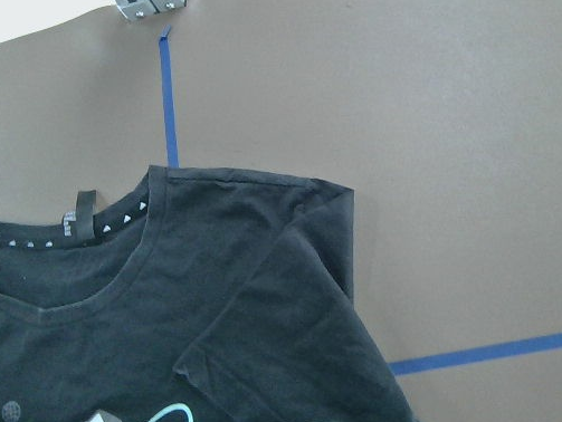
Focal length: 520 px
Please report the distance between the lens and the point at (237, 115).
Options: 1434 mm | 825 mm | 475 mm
475 mm
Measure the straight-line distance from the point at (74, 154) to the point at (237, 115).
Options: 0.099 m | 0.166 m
0.166 m
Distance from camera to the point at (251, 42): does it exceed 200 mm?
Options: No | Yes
Yes
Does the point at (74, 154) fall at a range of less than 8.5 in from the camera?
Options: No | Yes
No
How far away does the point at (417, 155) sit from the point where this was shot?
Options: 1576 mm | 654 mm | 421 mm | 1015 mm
421 mm
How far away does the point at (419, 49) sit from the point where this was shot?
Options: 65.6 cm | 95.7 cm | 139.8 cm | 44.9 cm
44.9 cm
